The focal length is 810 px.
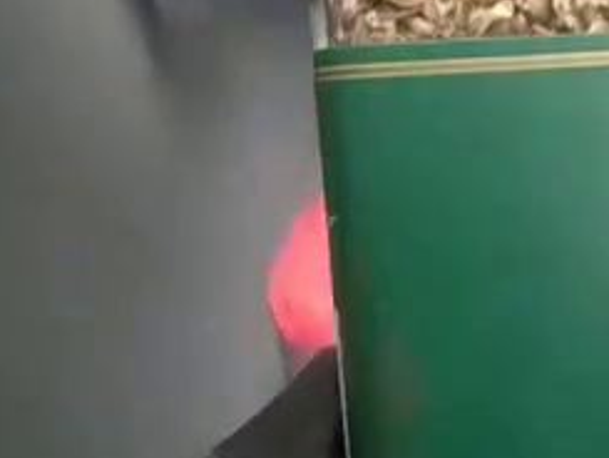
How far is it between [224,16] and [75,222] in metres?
0.126

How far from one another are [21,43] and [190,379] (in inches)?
7.12

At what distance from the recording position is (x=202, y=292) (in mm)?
342

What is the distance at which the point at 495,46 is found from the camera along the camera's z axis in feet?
0.226

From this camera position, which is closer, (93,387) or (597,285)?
(597,285)

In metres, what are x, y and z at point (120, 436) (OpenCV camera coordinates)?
(-0.066, 0.078, 0.316)

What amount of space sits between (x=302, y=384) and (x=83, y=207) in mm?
280

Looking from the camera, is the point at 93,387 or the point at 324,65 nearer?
the point at 324,65

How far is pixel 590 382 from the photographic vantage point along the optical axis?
0.232 feet

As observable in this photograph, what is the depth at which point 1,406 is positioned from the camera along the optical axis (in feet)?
1.054

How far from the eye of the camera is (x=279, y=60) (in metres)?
0.398

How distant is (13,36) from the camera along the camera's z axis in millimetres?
401

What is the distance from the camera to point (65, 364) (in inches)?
12.94

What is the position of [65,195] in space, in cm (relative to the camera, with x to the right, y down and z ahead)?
(-9.7, -1.4, 36.3)

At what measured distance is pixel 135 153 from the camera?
37.3cm

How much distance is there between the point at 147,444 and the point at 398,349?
258 mm

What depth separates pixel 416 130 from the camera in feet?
0.234

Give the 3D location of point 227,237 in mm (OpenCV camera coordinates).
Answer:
(-30, 4, 354)

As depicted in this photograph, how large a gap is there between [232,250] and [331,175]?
276 mm

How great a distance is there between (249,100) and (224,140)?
0.024 meters
